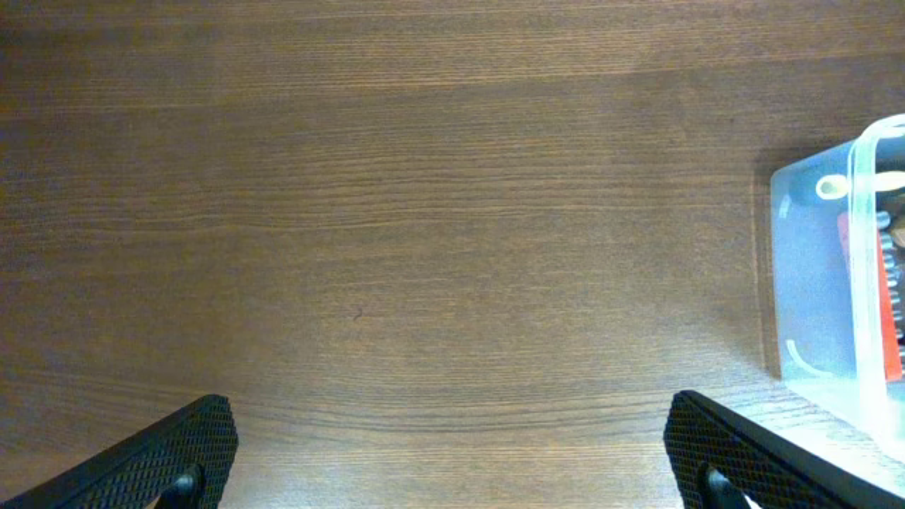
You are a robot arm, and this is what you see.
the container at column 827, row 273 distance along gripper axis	19.2 cm
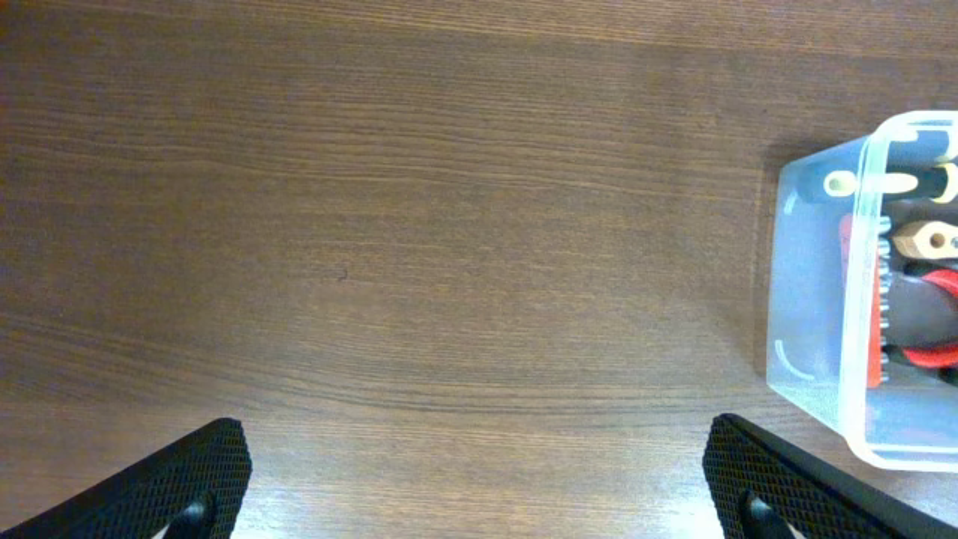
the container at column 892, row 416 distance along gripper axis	19.9 cm
